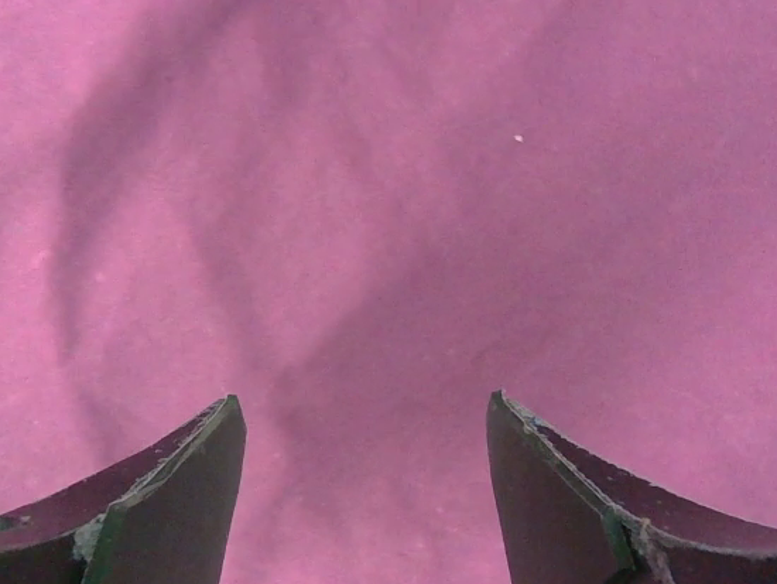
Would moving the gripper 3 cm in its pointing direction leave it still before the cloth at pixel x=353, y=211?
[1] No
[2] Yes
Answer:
[2]
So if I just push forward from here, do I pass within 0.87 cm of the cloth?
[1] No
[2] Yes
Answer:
[1]
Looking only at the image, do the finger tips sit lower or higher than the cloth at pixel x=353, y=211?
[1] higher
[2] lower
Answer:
[2]
